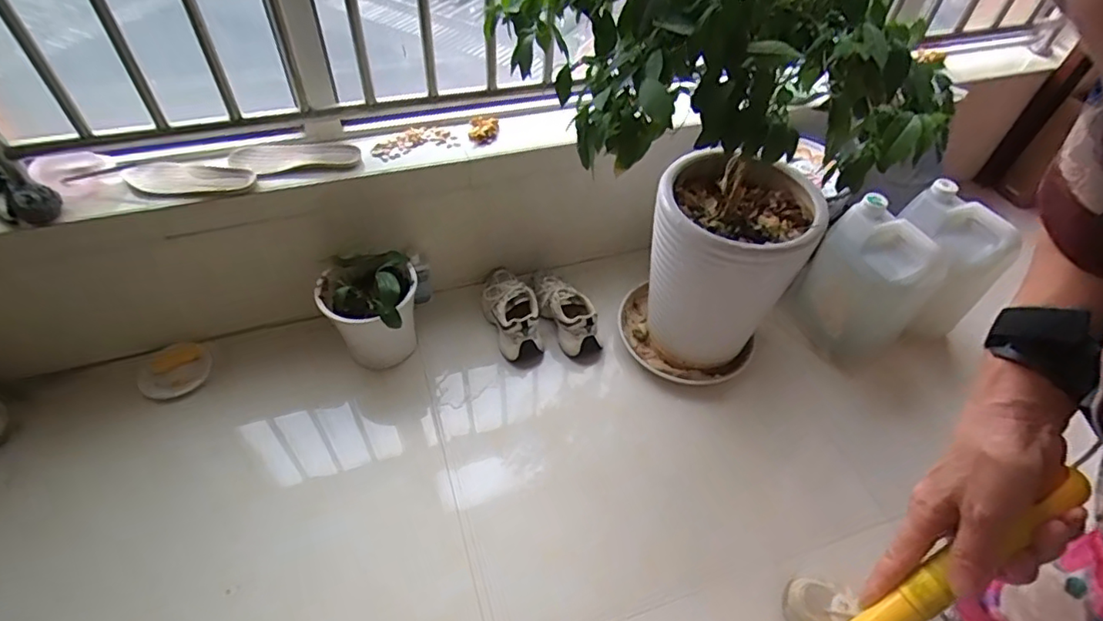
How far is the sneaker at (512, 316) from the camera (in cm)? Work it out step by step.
Opposite edges: (496, 269), (527, 361)
True span parallel to the image plane ≈ 22.8 cm
Span in the image = √((527 - 496)² + (361 - 269)²) = 97 px
Focal length ≈ 580 px
Depth = focal length · true span / span in the image = 580 · 22.8 / 97 = 136.3 cm
